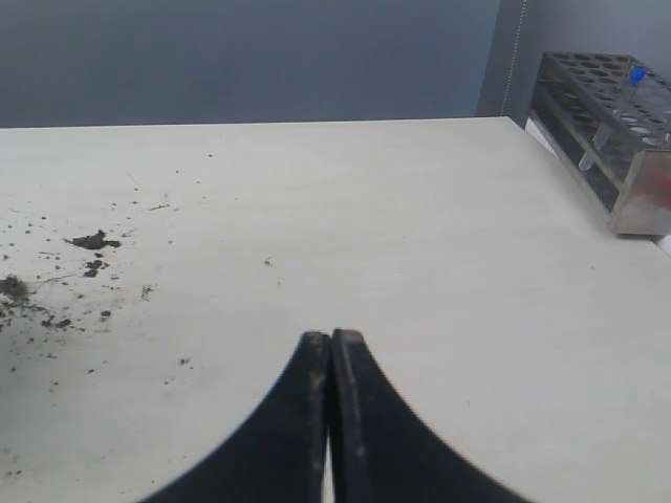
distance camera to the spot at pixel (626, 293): 419 millimetres
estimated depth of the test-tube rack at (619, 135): 474 millimetres
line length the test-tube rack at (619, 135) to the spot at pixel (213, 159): 411 millimetres
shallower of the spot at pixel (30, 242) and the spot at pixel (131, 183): the spot at pixel (30, 242)
